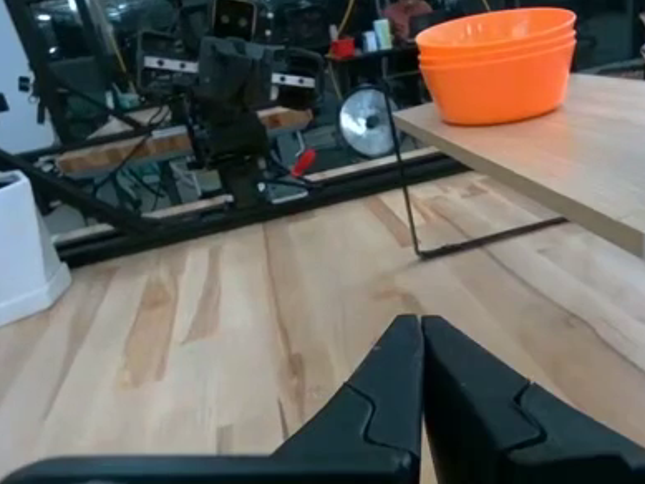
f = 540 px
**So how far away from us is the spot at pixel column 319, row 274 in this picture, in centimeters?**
Looks like 56.5 centimeters.

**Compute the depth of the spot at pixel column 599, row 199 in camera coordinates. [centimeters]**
22.6 centimeters.

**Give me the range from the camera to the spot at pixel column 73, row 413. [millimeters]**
The spot at pixel column 73, row 413 sits about 429 millimeters away.

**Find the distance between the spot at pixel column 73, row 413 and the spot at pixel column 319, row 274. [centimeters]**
Close to 25.1 centimeters.

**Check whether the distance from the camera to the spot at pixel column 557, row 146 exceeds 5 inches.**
yes

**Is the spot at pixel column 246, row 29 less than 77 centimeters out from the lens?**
yes

